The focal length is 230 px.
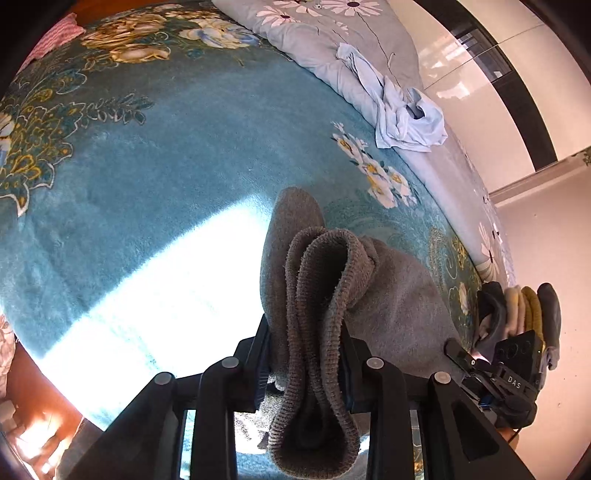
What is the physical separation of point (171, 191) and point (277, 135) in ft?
0.554

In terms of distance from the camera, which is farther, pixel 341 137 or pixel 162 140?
pixel 341 137

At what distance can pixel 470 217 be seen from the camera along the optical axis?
54.3cm

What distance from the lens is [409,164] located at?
1.521 feet

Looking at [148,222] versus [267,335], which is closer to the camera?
[267,335]

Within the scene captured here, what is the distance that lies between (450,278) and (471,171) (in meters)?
0.958

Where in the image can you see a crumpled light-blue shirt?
(402,110)

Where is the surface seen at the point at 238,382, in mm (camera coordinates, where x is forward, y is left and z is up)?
(70, 22, -44)

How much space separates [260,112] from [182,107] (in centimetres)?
11.5

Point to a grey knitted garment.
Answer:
[391,295]

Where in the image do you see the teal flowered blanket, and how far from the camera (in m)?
(177,155), 0.195 m

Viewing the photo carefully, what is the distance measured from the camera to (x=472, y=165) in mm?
1062

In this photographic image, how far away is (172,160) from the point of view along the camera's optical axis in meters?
0.191

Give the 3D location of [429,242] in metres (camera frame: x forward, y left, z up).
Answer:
(0.419, -0.273, 0.037)

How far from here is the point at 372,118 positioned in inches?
16.45

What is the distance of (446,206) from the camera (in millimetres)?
495

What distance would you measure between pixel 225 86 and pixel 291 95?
12.5cm

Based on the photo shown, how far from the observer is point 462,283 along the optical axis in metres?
0.478

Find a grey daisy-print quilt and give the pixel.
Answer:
[332,33]

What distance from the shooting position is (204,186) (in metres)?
0.205

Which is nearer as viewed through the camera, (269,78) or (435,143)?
(269,78)
